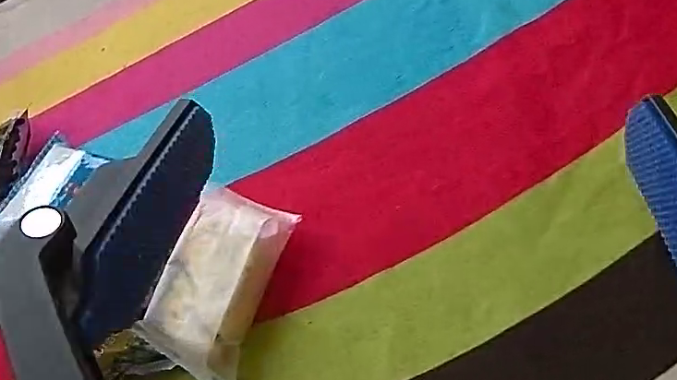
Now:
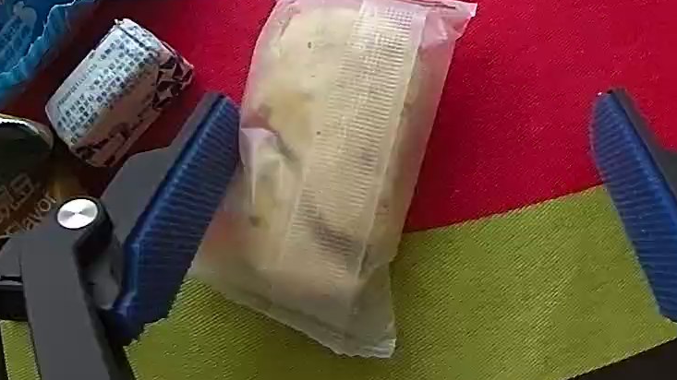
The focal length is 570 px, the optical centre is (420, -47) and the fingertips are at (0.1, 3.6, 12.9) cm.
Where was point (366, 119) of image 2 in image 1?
[228, 270]
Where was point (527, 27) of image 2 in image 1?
[344, 186]
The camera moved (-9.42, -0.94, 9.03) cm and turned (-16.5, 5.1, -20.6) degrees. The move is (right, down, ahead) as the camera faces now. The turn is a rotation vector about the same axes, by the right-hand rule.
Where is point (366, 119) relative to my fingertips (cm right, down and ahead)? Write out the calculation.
Same point in image 1: (228, 270)
Lens distortion: too large to triangulate
Depth ≈ 10.6 cm
Right of the camera = (x − centre x) × depth / focal length = (366 − 420) × 10.6 / 570 = -1.0 cm
Down from the camera = (y − centre y) × depth / focal length = (119 − (-47)) × 10.6 / 570 = 3.1 cm
From the fingertips = (right, down, depth) − fingertips = (-1.0, 3.1, 10.6) − (0.1, 3.6, 12.9) = (-1.1, -0.5, -2.3) cm
Between the fingers? maybe
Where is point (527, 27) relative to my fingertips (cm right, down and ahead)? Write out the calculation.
Same point in image 1: (344, 186)
Lens distortion: large, but it mostly cancels out here
Corrected for the turn = (344, 186) rotated by (16.5, -5.1, 20.6) degrees = (253, -31)
Disparity in x = 253 − 527 = -274 px
Pixels from centre = 253 − 420 = -167 px
Depth = (focal length × move right − pixels from centre × move ahead) / disparity = (570 × (-9.42) − (-167) × 9.03) / (-274) = (-5369.4 − (-1508.01)) / (-274) = -3861.39 / (-274) = 14.1 cm
Right of the camera = (x − centre x) × depth / focal length = (527 − 420) × 14.1 / 570 = 2.6 cm
Down from the camera = (y − centre y) × depth / focal length = (27 − (-47)) × 14.1 / 570 = 1.8 cm
From the fingertips = (right, down, depth) − fingertips = (2.6, 1.8, 14.1) − (0.1, 3.6, 12.9) = (2.5, -1.8, 1.2) cm
Between the fingers? no
